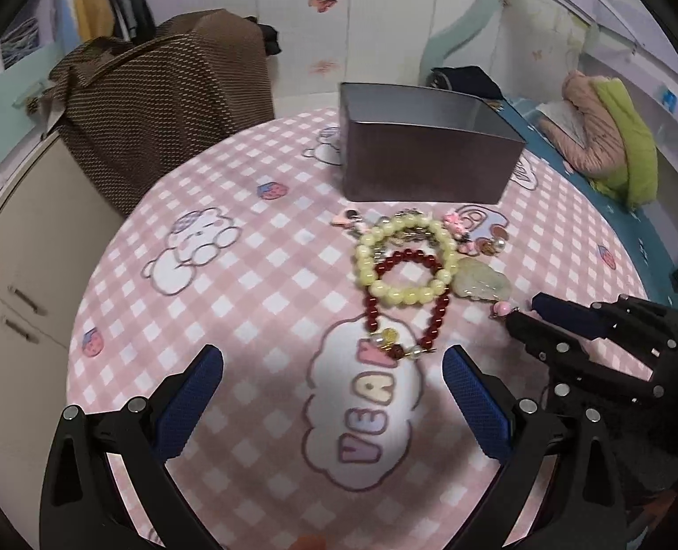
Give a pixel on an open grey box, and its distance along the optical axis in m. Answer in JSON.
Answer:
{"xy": [421, 164], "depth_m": 0.177}

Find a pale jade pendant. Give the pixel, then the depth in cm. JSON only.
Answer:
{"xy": [482, 280], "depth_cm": 16.0}

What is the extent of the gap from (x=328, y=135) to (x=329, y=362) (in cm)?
23.3

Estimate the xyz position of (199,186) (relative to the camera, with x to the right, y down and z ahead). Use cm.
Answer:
(-12.9, -8.2, 22.1)

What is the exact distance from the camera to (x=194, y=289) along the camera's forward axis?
0.161m

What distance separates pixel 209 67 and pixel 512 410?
64.1 cm

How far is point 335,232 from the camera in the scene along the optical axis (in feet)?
0.618

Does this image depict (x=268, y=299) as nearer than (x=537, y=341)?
No

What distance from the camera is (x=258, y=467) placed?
106mm

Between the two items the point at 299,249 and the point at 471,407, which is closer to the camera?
the point at 471,407

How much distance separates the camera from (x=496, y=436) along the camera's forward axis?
2.44 inches

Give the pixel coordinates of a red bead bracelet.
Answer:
[372,305]

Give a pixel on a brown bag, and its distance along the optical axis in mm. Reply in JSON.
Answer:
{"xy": [165, 96], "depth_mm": 404}

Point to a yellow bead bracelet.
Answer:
[364,256]

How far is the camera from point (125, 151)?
1.616 ft

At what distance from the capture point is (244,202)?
206 mm

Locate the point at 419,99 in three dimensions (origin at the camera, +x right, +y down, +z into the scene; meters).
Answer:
(0.077, -0.167, 0.212)

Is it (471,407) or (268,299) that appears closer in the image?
(471,407)

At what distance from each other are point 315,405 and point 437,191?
0.175 m

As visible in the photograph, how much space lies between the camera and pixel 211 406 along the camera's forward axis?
0.401ft

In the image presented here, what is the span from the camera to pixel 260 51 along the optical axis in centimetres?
62.4

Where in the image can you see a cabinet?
(32, 251)

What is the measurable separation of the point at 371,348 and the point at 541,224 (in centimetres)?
20.2
